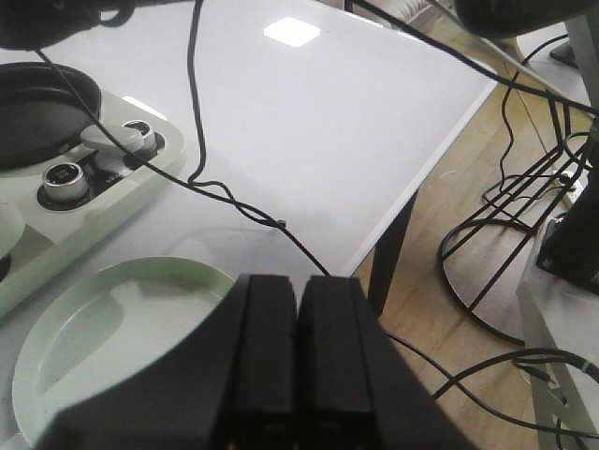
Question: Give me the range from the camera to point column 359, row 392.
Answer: Depth: 0.07 m.

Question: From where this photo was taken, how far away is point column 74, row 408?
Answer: Around 0.06 m.

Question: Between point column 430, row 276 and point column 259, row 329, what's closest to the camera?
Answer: Point column 259, row 329 is nearer the lens.

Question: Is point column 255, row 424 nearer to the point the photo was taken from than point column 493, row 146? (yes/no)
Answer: Yes.

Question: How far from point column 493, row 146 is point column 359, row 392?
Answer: Roughly 2.05 m in a straight line.

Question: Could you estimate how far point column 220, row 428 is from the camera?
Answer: Depth: 0.06 m.

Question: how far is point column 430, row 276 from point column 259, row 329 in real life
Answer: About 1.41 m.

